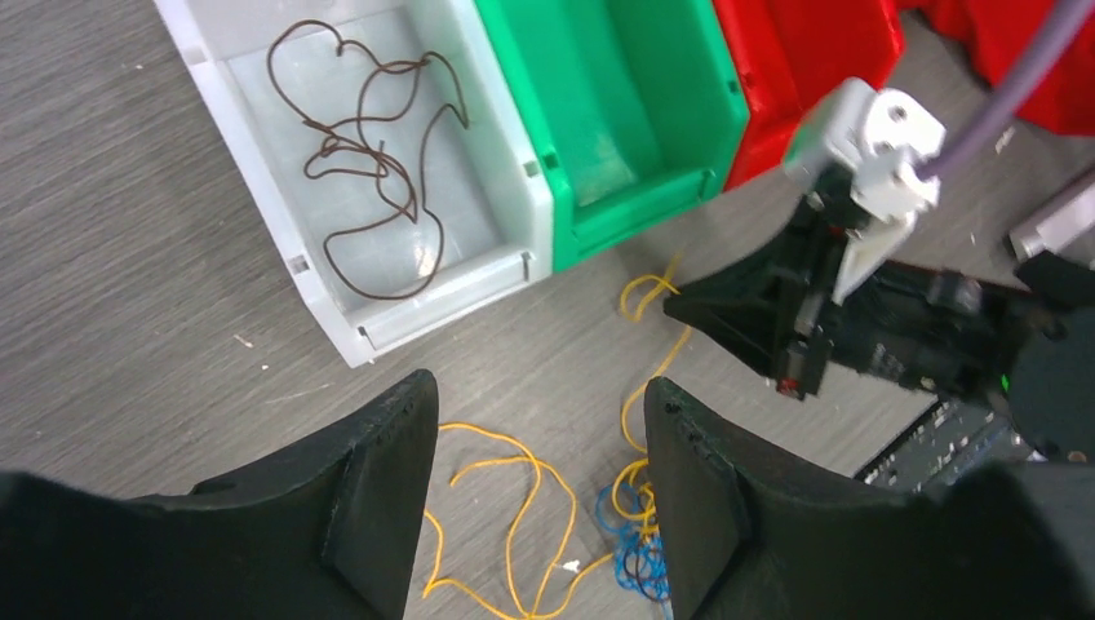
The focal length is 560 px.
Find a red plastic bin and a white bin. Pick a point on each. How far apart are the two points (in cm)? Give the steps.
Red plastic bin: pixel (803, 44), depth ≈ 37.2 cm
White bin: pixel (492, 206), depth ≈ 32.7 cm
Offset across the image ≈ 23.6 cm
Depth offset = 37.2 − 32.7 = 4.5 cm
Straight-line distance = √(offset across the image² + depth offset²) = √(23.6² + 4.5²) = 24.0 cm
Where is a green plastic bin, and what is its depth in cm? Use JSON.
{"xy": [617, 67], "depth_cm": 35.1}
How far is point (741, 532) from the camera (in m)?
0.072
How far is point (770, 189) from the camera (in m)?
0.398
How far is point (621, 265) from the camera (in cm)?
36.5
